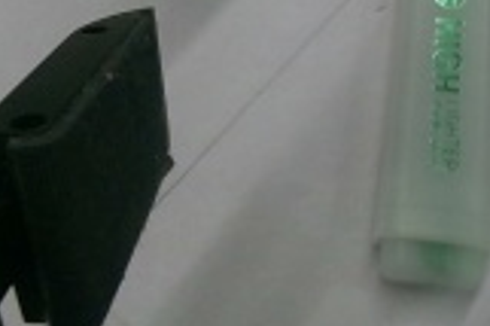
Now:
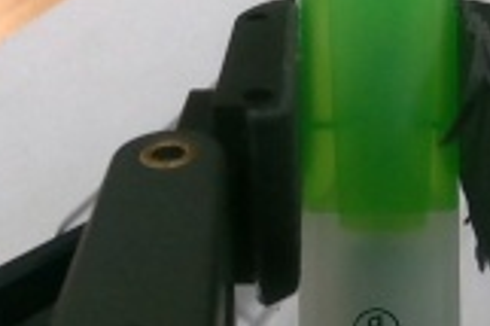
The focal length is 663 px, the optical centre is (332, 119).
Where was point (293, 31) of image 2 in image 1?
on the gripper
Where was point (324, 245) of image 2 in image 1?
moved
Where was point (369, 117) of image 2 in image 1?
moved
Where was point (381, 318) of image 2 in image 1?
moved
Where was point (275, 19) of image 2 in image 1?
on the gripper
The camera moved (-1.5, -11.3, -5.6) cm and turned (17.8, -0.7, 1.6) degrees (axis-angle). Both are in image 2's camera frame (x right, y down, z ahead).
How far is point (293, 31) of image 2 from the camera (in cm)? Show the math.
Match in image 1: it moves with the camera, so can't triangulate
Depth: about 9.4 cm
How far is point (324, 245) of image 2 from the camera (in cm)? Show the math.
Match in image 1: it moved, so can't triangulate
Depth: about 8.6 cm
